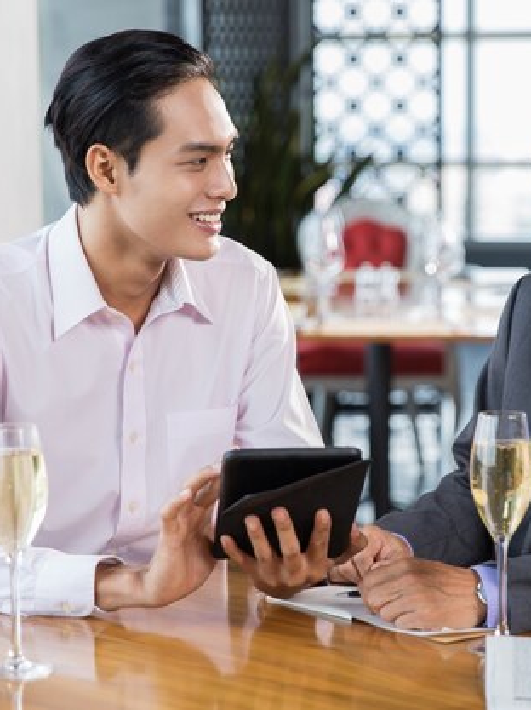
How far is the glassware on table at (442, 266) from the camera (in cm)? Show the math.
Edges: (437, 217), (437, 317)
Physical size ≈ 30.9 cm
Size in the image = 317 − 217 = 100 px
Focal length ≈ 1490 px
Distance = focal length × physical size ÷ size in the image = 1490 × 30.9 ÷ 100 = 460.4 cm
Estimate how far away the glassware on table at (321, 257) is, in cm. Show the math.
Edges: (319, 211), (323, 319)
Physical size ≈ 32.4 cm
Size in the image = √((323 − 319)² + (319 − 211)²) = 108 px
Distance = focal length × physical size ÷ size in the image = 1490 × 32.4 ÷ 108 = 447.0 cm
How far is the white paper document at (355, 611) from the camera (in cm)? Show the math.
Edges: (266, 596), (476, 638)
Physical size ≈ 24.0 cm
Size in the image = √((476 − 266)² + (638 − 596)²) = 214 px
Distance = focal length × physical size ÷ size in the image = 1490 × 24.0 ÷ 214 = 167.1 cm
